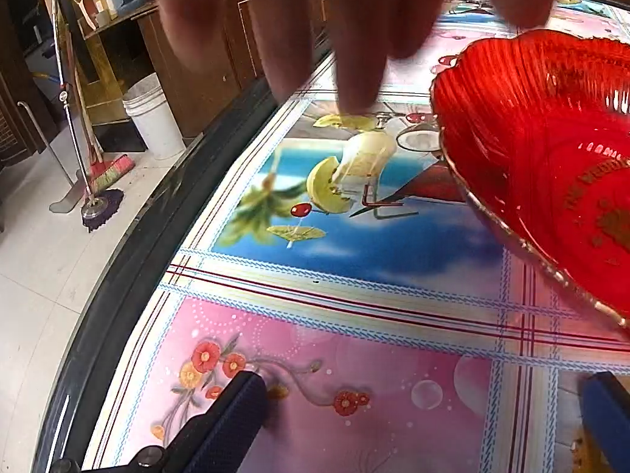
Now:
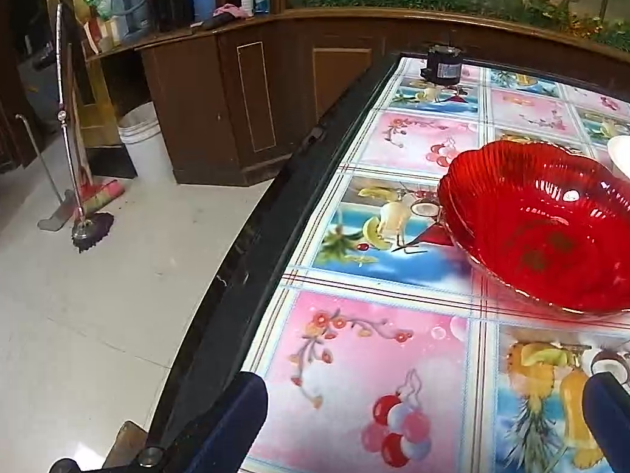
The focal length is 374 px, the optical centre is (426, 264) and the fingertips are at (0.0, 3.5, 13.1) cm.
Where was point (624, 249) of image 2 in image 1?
out of view
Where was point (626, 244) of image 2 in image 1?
out of view
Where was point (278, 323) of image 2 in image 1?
[144, 358]
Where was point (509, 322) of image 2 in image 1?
[578, 365]
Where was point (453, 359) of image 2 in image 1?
[455, 456]
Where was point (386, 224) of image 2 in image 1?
[349, 168]
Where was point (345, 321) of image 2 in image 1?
[244, 362]
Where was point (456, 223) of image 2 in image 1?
[472, 157]
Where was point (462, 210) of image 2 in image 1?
[483, 132]
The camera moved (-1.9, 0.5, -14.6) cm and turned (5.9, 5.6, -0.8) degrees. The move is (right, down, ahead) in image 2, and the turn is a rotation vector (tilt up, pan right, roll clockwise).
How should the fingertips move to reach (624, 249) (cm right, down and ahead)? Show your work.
Same point in image 1: out of view, so can't triangulate
Depth by eye ~ 30.6 cm
Right of the camera ~ 18.1 cm
Down from the camera ~ -1.4 cm
From the fingertips = (right, down, depth) - fingertips = (18.1, -1.4, 30.6) - (0.0, 3.5, 13.1) = (18.1, -4.9, 17.5) cm
Is that point where the fingertips would close? no
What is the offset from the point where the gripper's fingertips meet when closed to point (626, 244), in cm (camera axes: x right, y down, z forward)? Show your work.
Same point in image 1: out of view, so can't triangulate
Depth by eye ~ 30.7 cm
Right of the camera ~ 18.3 cm
Down from the camera ~ -1.9 cm
From the fingertips = (right, down, depth) - fingertips = (18.3, -1.9, 30.7) - (0.0, 3.5, 13.1) = (18.3, -5.4, 17.6) cm
Is that point where the fingertips would close? no
